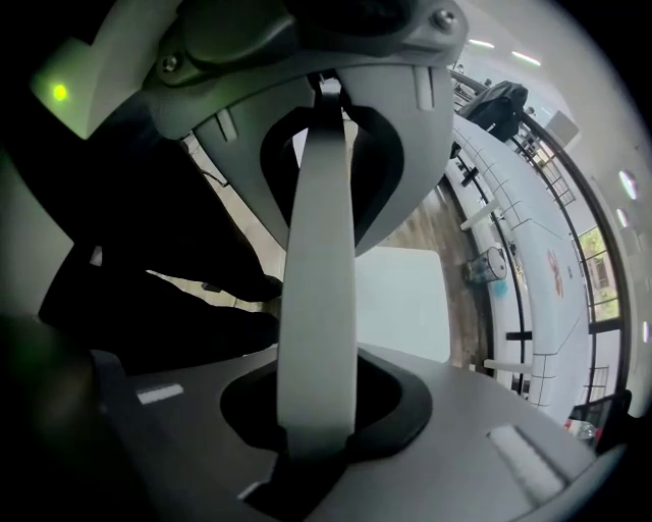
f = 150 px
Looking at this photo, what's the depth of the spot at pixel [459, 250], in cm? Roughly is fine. 98 centimetres
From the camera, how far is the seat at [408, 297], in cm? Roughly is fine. 44 centimetres
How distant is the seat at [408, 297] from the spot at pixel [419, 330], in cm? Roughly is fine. 11 centimetres
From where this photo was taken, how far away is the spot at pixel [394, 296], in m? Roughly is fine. 0.44 metres
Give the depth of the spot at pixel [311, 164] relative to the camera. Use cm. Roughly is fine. 6 centimetres
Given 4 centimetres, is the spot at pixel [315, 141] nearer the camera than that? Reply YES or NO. NO
